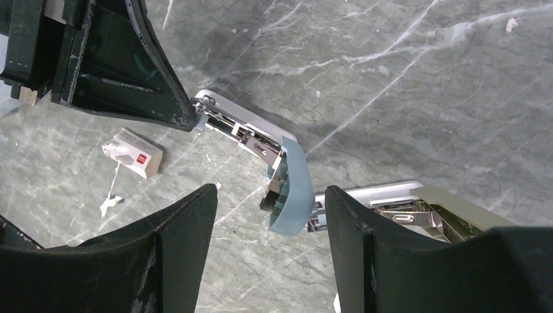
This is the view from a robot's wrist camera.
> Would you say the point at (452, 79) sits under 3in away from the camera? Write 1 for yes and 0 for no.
0
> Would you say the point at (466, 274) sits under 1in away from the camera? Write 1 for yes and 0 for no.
0
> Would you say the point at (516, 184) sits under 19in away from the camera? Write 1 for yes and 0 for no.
1
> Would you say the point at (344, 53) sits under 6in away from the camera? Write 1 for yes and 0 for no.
0
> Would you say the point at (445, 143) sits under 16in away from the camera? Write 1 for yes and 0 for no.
1
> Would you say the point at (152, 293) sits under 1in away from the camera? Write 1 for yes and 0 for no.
0
